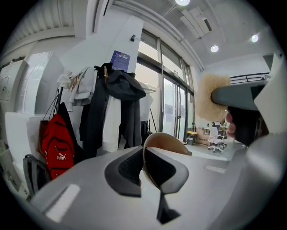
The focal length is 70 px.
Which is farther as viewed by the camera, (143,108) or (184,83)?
(184,83)

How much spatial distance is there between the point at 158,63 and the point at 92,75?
203.8cm

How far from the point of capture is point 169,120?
2079 millimetres

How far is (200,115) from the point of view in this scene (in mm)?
3014

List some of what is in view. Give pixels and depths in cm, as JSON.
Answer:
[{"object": "bowl", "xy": [164, 140], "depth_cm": 14.1}]

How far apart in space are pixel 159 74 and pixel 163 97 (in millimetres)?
791

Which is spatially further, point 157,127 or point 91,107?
point 157,127

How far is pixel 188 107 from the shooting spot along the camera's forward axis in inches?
108.52

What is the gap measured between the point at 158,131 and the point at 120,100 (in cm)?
152.8

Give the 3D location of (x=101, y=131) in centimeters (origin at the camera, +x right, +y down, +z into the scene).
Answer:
(-32.1, 14.2, 47.9)

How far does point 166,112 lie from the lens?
201.8 cm

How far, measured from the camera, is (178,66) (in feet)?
8.616

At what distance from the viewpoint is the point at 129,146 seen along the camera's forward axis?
60.7 cm

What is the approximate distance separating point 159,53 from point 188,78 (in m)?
2.394

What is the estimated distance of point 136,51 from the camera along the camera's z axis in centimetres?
110.6

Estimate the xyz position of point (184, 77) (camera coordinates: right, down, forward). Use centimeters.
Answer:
(209.3, -181.4, 283.4)

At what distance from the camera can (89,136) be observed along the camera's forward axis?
43.0cm

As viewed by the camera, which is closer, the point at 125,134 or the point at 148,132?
the point at 125,134
